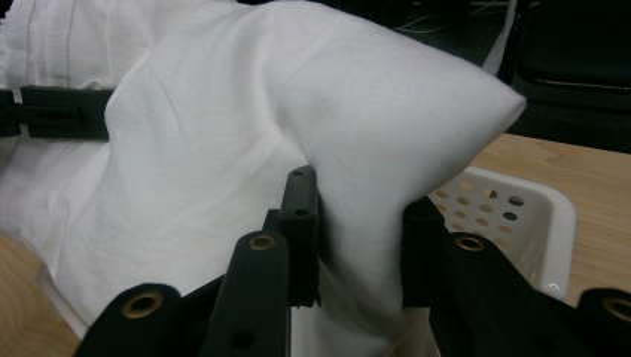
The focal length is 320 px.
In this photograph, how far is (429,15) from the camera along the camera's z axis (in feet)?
5.44

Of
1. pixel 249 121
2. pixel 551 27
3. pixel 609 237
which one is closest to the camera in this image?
pixel 249 121

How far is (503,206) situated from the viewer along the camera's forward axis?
0.21 m

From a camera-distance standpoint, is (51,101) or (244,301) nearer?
(244,301)

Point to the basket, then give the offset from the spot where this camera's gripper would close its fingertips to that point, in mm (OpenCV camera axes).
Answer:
(521,216), offset (124, 16, 94)

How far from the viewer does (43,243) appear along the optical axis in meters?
0.15

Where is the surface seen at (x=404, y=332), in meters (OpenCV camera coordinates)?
(0.025, 0.042, 0.089)

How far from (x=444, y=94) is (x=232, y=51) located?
7.0 centimetres

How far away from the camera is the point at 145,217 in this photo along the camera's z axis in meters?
0.11

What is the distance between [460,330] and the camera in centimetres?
6.4

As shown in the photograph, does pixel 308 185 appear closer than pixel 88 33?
Yes

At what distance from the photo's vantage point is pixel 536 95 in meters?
1.07

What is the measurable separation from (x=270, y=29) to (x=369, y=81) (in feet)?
0.14

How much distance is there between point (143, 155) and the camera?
0.12 m

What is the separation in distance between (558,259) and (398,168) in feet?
0.46

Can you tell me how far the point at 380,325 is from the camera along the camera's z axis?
8.7cm

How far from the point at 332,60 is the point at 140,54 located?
0.11 metres

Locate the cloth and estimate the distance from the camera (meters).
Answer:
(223, 134), 0.109 meters

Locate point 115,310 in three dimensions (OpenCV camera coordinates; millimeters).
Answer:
(-34, 22, 54)
